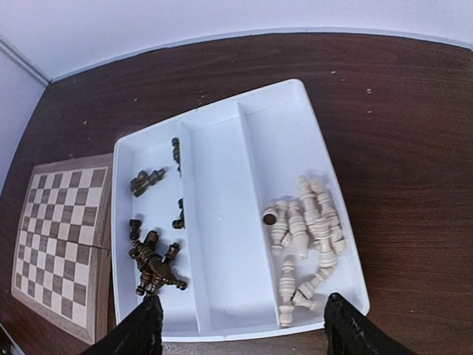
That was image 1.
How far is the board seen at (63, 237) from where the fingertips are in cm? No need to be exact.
37 cm
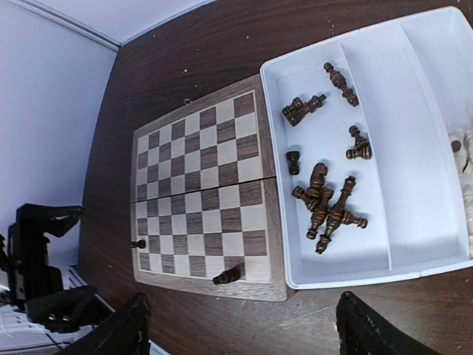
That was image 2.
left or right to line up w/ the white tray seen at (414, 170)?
Right
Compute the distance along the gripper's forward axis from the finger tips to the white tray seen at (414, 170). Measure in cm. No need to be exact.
14 cm
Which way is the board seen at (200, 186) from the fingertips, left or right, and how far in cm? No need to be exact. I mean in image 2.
6 cm to the left
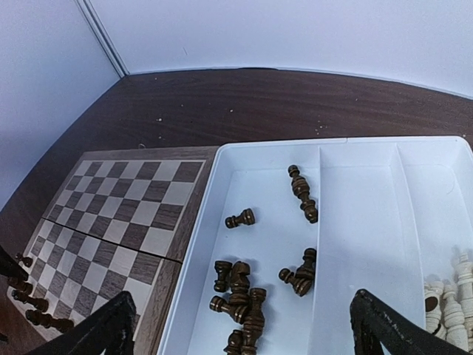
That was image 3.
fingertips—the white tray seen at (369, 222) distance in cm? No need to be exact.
16 cm
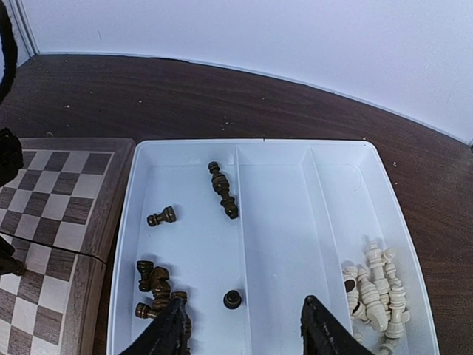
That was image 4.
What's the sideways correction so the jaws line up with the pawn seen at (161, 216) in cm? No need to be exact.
8 cm to the left
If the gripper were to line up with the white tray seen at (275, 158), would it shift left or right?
Right
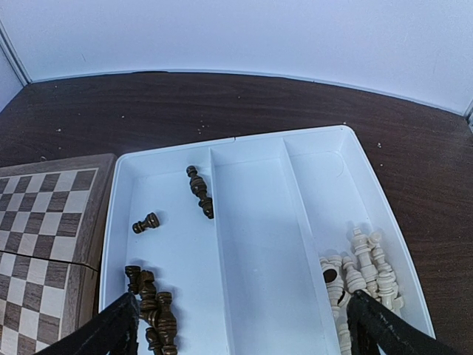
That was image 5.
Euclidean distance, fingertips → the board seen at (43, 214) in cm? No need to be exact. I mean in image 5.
28 cm
